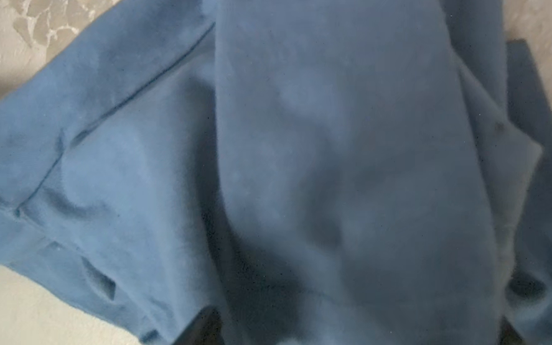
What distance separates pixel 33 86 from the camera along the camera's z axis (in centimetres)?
18.7

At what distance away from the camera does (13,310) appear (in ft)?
0.978

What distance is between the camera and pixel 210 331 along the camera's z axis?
0.315 feet

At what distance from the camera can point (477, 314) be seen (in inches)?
3.52

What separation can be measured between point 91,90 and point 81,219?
4.7cm

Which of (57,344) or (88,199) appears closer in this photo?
(88,199)

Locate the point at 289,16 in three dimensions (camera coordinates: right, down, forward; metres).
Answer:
(0.004, -0.043, 0.118)

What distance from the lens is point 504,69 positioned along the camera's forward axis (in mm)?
119

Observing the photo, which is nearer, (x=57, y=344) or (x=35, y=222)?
(x=35, y=222)

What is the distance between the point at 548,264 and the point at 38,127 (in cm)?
19.8

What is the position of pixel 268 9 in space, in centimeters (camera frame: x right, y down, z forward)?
(-0.2, -4.5, 12.1)

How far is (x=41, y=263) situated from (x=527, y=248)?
0.229 m

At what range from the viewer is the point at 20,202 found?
0.199 m

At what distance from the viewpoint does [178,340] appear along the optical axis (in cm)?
9.2

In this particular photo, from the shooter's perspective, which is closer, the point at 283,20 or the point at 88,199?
the point at 283,20

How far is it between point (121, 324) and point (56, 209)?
67mm

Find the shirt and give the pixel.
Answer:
(340,88)

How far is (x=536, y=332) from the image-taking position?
0.129 metres
